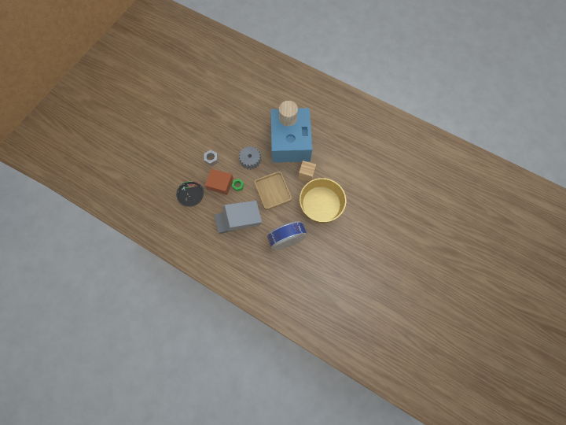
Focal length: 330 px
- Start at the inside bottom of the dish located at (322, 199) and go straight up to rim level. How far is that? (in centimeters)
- 3 cm.
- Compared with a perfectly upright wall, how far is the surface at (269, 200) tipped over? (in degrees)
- 90 degrees.
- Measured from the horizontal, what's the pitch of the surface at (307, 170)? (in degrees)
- 2 degrees.
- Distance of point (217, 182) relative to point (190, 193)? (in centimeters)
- 8 cm.
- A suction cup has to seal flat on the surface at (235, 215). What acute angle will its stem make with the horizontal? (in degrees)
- 70 degrees.
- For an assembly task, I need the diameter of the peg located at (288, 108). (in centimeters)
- 4 cm.
